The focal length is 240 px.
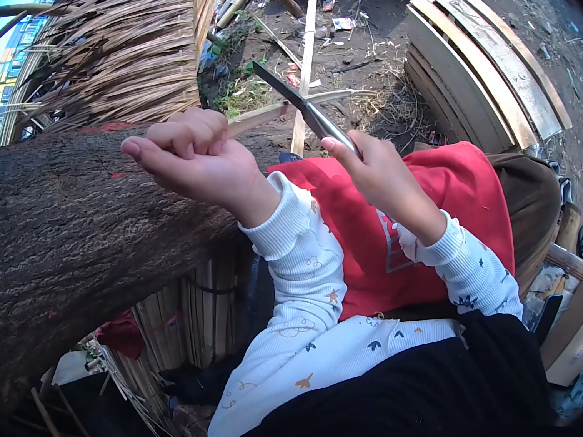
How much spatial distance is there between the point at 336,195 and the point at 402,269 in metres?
0.179

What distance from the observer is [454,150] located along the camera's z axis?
0.990 feet

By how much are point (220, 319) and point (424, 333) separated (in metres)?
0.616

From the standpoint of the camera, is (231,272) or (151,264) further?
(231,272)

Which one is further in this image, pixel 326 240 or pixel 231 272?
pixel 231 272

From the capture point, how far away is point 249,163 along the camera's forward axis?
0.200 meters

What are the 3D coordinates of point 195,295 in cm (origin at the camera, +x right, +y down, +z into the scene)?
(-30.4, 24.7, 68.2)

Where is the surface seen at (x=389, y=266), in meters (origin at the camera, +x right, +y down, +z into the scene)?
(0.167, 0.081, 0.374)

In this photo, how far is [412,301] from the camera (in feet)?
1.252

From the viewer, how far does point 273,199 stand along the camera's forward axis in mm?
242

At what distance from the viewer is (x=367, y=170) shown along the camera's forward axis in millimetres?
241

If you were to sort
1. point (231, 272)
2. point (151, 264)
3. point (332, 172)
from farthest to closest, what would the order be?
point (231, 272)
point (332, 172)
point (151, 264)

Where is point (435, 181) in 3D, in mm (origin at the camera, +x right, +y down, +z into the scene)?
(235, -60, 331)

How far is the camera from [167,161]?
0.446 feet

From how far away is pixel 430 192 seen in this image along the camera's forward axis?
1.096ft

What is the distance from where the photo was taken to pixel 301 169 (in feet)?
1.161

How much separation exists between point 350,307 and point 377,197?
0.223 m

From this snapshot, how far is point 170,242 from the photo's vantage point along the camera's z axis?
0.260 m

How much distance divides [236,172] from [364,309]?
1.071 ft

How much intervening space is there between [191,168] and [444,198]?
13.80 inches

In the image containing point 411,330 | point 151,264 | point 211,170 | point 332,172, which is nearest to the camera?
point 211,170

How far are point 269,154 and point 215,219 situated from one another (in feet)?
0.840
